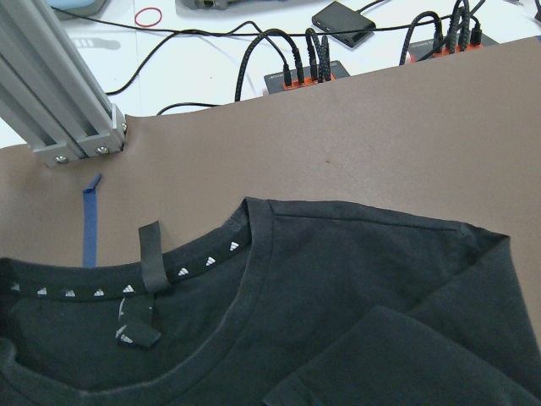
[INFO] measured depth of the spot at column 307, row 374: 22.6 centimeters.
[INFO] larger camera distance the spot at column 282, row 352 or the spot at column 161, row 231: The spot at column 161, row 231.
[INFO] depth at the spot at column 514, row 171: 28.7 centimeters.
